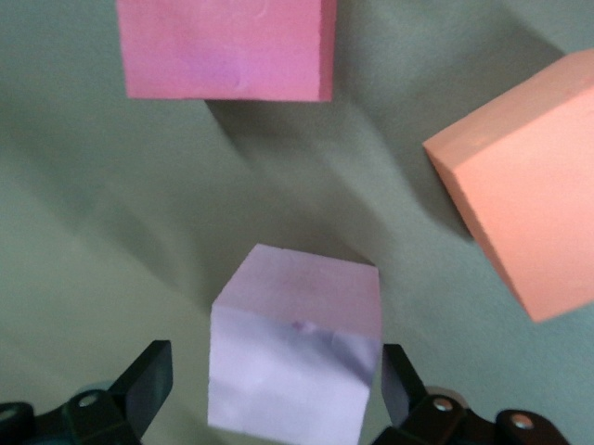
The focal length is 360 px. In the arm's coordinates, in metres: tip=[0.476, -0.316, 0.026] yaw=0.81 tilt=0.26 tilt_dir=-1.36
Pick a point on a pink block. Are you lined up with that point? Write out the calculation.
Pink block: pixel (514, 162)
Spot straight below the gripper: (277, 362)
Error right in the picture ≈ 0.077 m
Error up in the picture ≈ 0.094 m
Picture right, in the arm's axes = (cos(yaw), sin(yaw)) = (cos(0.81), sin(0.81)) = (0.689, 0.724)
Picture up, in the arm's axes = (-sin(yaw), cos(yaw)) = (-0.724, 0.689)
Move = error right × picture right + error up × picture up = 0.077 × (0.689, 0.724) + 0.094 × (-0.724, 0.689) = (-0.015, 0.121) m
New position = tip + move = (0.476, -0.316) + (-0.015, 0.121) = (0.461, -0.195) m
Length of the move = √((-0.015)² + 0.121²) = 0.122 m
Lined up (within 0.02 m)? 0.122 ≥ 0.02, so no
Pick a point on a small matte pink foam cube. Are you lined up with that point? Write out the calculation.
Small matte pink foam cube: pixel (295, 328)
Spot straight below the gripper: (277, 362)
Error right in the picture ≈ 0.014 m
Error up in the picture ≈ 0.037 m
Picture right, in the arm's axes = (cos(yaw), sin(yaw)) = (cos(0.81), sin(0.81)) = (0.689, 0.724)
Picture up, in the arm's axes = (-sin(yaw), cos(yaw)) = (-0.724, 0.689)
Move = error right × picture right + error up × picture up = 0.014 × (0.689, 0.724) + 0.037 × (-0.724, 0.689) = (-0.017, 0.036) m
New position = tip + move = (0.476, -0.316) + (-0.017, 0.036) = (0.459, -0.280) m
Length of the move = √((-0.017)² + 0.036²) = 0.040 m
Lined up (within 0.02 m)? 0.040 ≥ 0.02, so no
